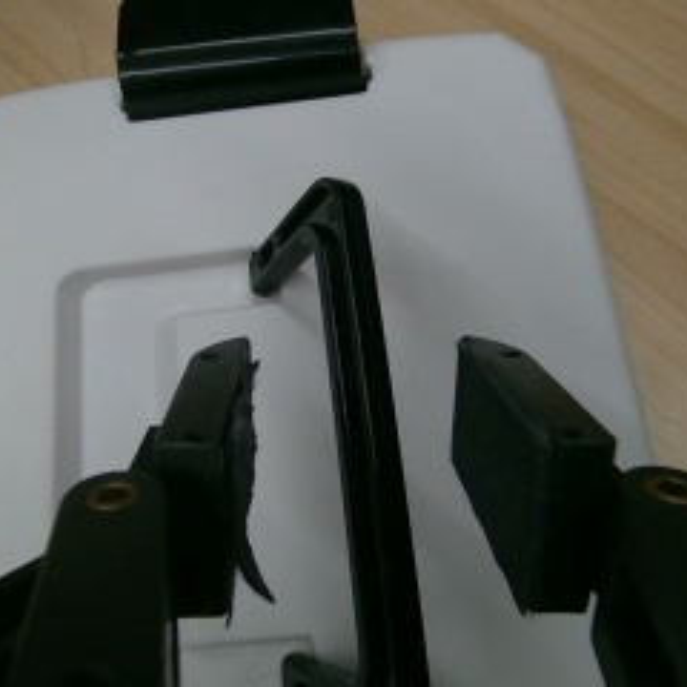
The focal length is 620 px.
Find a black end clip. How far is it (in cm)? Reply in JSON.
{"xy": [216, 52], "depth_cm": 16.7}
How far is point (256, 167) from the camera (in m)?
0.170
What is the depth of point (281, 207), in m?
0.166
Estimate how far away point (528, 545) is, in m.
0.074
